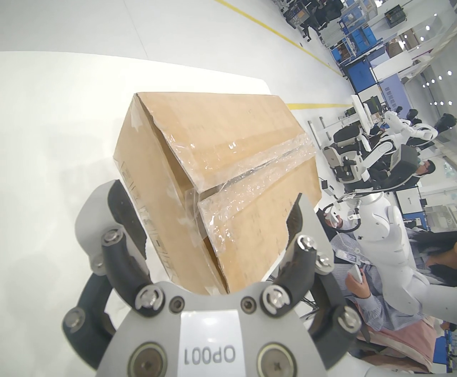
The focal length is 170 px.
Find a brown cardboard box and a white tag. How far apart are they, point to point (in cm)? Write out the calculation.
Brown cardboard box: pixel (215, 172), depth ≈ 16.6 cm
White tag: pixel (211, 350), depth ≈ 4.9 cm
Gap in the image plane ≈ 6.3 cm
Depth gap = 16.6 − 4.9 = 11.7 cm
Distance = √(gap in the image plane² + depth gap²) = √(6.3² + 11.7²) = 13.3 cm
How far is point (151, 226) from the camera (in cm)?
25.7
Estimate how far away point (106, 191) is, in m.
0.094
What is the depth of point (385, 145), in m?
2.477
